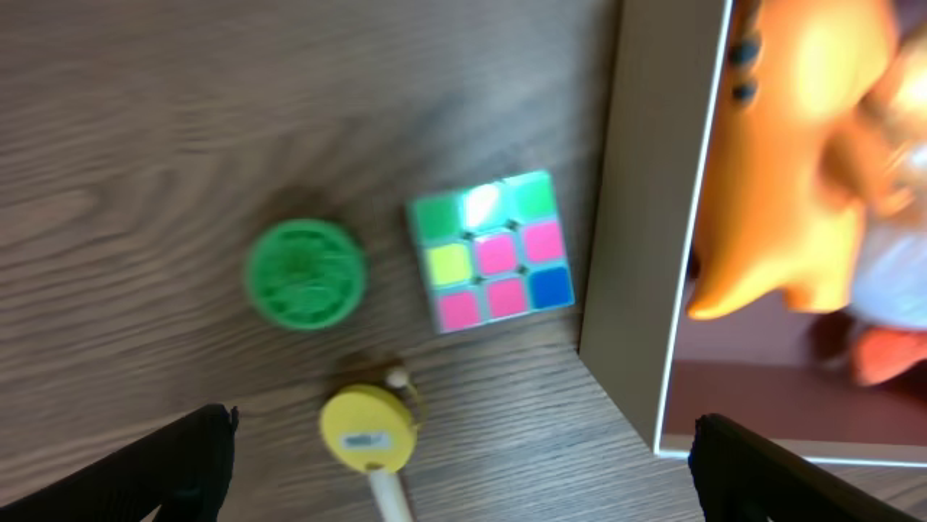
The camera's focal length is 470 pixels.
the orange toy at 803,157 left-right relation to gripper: right
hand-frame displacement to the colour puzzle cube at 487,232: 0.009 meters to the right, then 0.001 meters up, then 0.101 meters forward
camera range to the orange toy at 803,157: 0.187 meters
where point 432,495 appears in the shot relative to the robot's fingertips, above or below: below
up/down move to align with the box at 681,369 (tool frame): 0.089 meters down
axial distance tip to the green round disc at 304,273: 0.123 meters
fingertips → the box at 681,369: 0.196 meters
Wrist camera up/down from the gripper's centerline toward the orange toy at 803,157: up
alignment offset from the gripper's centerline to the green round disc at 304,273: 0.074 meters to the left, then 0.028 meters down
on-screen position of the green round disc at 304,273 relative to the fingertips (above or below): above
